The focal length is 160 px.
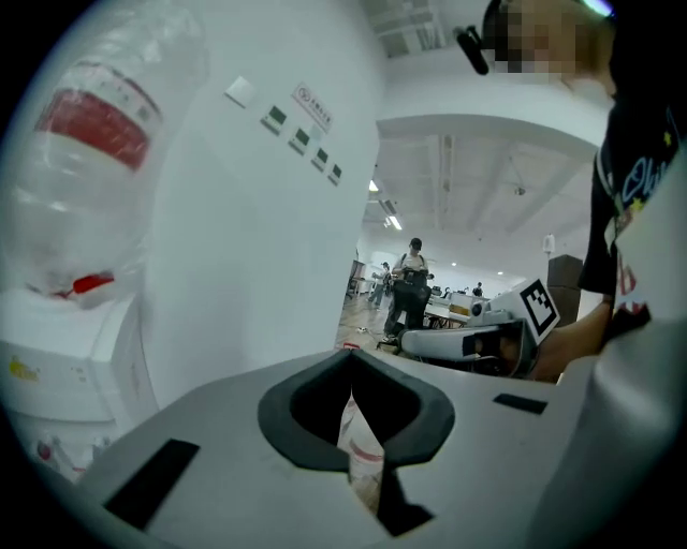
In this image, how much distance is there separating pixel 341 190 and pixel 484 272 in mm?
4991

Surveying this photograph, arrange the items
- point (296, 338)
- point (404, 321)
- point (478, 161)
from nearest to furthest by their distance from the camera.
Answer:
point (296, 338) → point (404, 321) → point (478, 161)

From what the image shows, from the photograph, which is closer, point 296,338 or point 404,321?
point 296,338

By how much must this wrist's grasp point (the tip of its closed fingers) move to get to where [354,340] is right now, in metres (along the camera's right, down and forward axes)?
(0.114, 0.952, 2.180)

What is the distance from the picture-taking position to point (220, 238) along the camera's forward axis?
16.14 inches

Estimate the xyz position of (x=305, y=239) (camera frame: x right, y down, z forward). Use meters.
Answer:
(-0.186, -0.151, 0.711)

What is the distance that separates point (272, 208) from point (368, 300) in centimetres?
430.8

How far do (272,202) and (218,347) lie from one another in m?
0.56

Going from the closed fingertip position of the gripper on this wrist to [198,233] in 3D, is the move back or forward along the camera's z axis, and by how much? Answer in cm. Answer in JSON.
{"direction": "forward", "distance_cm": 24.0}

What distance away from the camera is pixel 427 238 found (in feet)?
16.15

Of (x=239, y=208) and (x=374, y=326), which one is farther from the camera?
(x=374, y=326)

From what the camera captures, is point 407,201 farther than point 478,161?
Yes

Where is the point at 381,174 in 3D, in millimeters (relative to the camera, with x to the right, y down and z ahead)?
(848, -2398, 3517)

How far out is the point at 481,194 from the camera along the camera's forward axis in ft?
9.42

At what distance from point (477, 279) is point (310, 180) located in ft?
16.73

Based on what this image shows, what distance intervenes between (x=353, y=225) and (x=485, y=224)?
16.017 ft

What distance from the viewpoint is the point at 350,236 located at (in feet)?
3.37

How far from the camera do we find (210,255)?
395 millimetres

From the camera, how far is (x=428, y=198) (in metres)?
3.84

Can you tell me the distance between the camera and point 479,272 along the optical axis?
3.88 m

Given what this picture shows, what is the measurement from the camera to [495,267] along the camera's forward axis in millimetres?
3679

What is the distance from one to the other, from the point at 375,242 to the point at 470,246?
3.01m

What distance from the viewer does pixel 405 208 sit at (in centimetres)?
460.9

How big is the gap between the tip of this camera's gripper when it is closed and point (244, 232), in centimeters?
53.2

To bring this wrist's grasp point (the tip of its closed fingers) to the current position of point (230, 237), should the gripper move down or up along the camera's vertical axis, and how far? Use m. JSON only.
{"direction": "up", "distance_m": 0.164}

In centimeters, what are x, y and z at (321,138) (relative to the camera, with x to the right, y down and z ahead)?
(-11.7, -62.8, 62.3)

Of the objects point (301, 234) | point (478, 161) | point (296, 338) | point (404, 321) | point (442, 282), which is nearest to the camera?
point (301, 234)
